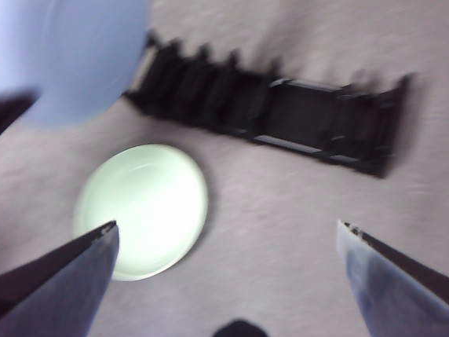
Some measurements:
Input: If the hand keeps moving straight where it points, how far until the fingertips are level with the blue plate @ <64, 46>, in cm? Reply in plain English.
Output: Along the gripper's pointing direction, the blue plate @ <64, 46> lies ahead of the fingertips by 18.6 centimetres.
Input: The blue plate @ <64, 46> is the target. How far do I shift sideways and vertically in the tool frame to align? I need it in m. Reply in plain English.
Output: Aligning the claw with the blue plate @ <64, 46> in the gripper's frame takes 0.137 metres to the left and 0.056 metres up.
